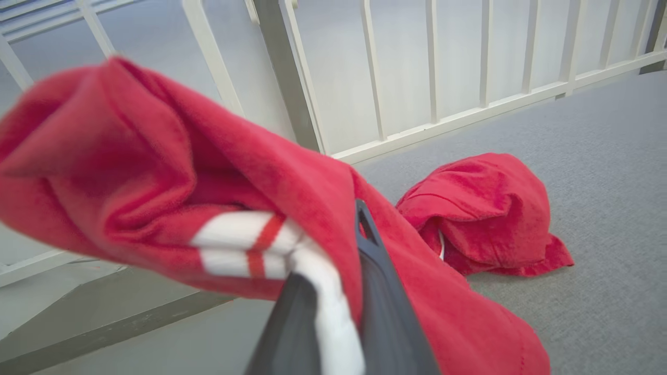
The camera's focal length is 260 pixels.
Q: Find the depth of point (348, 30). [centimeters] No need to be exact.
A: 81 cm
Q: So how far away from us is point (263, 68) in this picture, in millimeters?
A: 824 mm
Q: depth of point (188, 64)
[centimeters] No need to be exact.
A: 76 cm
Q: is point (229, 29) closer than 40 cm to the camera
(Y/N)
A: N
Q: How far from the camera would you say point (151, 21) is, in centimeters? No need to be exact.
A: 69 cm
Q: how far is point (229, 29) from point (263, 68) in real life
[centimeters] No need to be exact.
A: 14 cm
